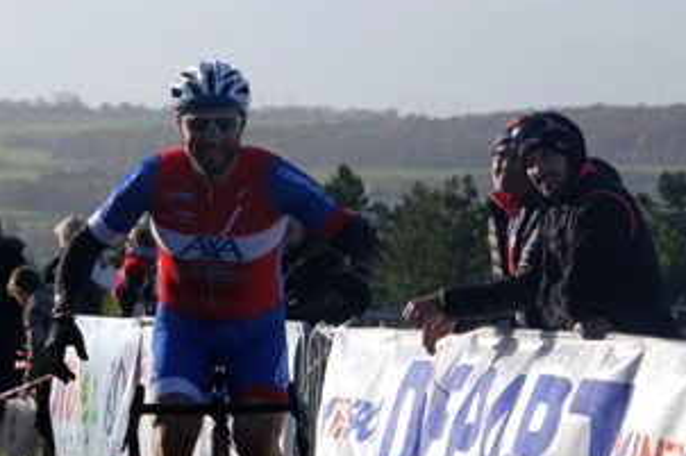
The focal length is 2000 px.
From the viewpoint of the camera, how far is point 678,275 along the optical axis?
57.3m

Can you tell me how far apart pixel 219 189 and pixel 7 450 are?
10006mm

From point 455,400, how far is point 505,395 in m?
0.44

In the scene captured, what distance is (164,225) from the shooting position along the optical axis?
7.34 metres

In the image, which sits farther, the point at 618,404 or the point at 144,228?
the point at 144,228

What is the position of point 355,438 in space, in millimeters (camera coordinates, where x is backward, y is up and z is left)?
(-9770, -1028, -60)

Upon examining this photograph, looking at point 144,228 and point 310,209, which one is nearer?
point 310,209

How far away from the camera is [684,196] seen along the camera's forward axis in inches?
2429

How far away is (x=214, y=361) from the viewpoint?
7.31 meters

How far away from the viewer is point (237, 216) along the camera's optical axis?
23.9ft

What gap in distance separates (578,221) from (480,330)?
2.35 ft

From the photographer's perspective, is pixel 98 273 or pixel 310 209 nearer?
pixel 310 209

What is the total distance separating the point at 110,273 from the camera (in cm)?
1713

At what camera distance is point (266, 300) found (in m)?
7.34

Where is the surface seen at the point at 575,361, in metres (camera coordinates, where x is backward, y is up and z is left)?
(-8.10, -0.54, -0.93)

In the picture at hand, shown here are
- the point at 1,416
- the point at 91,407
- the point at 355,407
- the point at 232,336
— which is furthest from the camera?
the point at 1,416

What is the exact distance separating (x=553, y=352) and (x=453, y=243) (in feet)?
156

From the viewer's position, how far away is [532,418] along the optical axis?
327 inches

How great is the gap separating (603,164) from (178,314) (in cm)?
237

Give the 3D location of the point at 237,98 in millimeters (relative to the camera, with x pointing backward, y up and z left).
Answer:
(-7228, 467, 381)

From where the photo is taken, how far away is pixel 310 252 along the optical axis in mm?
9583

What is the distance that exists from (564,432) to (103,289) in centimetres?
1108

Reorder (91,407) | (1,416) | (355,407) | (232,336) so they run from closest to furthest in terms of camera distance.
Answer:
(232,336), (355,407), (91,407), (1,416)
